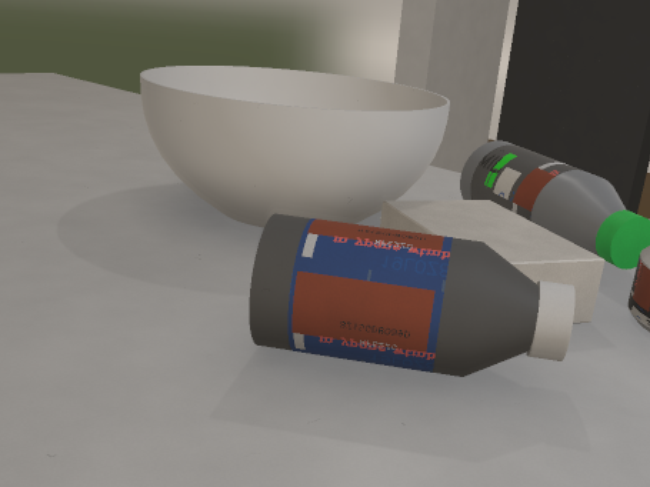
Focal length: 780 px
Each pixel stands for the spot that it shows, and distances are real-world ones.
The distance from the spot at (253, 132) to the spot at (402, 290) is 16.7cm.
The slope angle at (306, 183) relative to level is 62 degrees.
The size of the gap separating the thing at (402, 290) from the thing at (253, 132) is 9.3cm.
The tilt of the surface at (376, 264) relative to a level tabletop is 44 degrees.
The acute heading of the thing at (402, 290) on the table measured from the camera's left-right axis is 12 degrees.
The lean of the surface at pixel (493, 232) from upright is 90 degrees.
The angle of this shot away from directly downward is 73 degrees.
